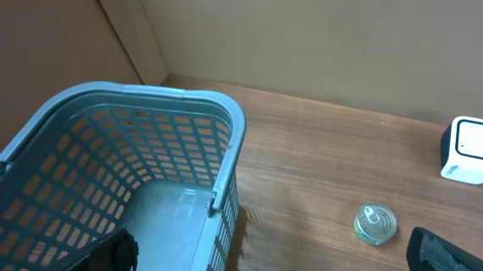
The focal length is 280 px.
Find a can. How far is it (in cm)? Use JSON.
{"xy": [375, 224], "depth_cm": 52.2}
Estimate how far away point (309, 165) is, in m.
0.649
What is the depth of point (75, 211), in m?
0.445
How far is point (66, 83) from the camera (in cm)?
55.5
